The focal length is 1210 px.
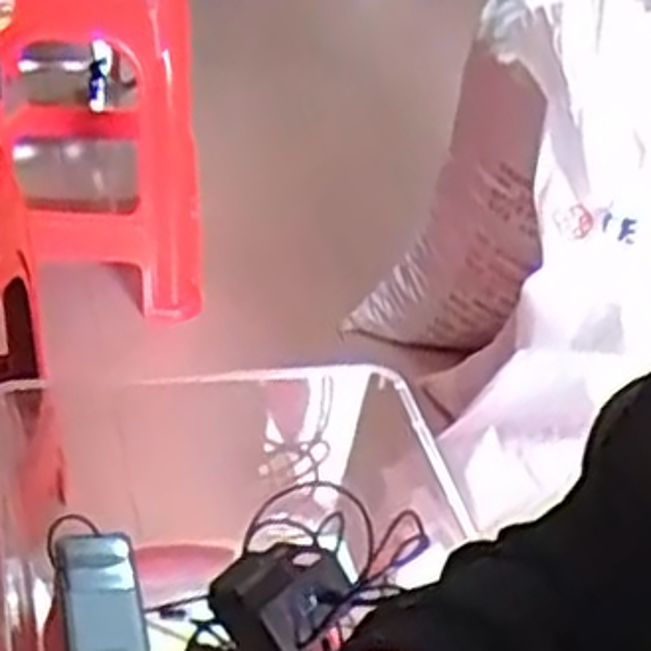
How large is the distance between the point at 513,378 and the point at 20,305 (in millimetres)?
538

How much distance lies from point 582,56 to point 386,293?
547 millimetres

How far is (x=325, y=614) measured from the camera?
2.582 ft

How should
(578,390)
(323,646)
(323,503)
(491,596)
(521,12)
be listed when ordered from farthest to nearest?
(521,12), (578,390), (323,503), (323,646), (491,596)

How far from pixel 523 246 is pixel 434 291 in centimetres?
15.2

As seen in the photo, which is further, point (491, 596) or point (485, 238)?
point (485, 238)

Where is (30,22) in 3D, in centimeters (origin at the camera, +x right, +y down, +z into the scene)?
(-38.0, -38.9, 157.4)

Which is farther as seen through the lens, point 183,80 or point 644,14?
point 183,80

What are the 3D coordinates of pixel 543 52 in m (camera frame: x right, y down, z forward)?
(0.250, -0.314, 1.475)

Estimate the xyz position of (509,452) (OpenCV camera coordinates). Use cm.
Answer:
(18.1, 12.6, 121.4)

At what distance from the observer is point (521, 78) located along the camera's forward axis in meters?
1.668

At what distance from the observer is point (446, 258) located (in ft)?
5.948

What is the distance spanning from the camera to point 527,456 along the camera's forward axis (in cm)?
120.1

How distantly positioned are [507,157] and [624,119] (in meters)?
0.324

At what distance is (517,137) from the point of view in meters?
1.694

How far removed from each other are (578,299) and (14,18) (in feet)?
2.539

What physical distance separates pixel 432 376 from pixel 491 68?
0.431 meters

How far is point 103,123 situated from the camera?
2040mm

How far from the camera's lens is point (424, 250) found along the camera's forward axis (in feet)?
6.035

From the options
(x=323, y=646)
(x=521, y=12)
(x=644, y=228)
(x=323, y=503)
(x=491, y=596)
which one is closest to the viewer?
(x=491, y=596)

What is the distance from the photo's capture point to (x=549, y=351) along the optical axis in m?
1.354

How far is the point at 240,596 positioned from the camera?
78.4 cm

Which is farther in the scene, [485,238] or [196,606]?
[485,238]
